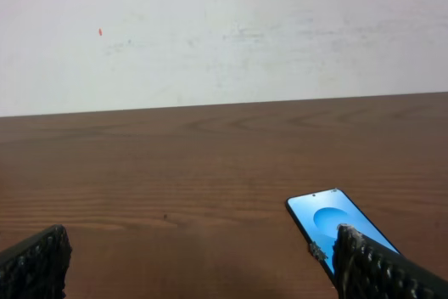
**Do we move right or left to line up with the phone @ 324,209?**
right

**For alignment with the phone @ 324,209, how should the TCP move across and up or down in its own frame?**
right by 13.5 centimetres, down by 13.1 centimetres

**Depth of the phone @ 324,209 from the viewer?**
31.4 centimetres

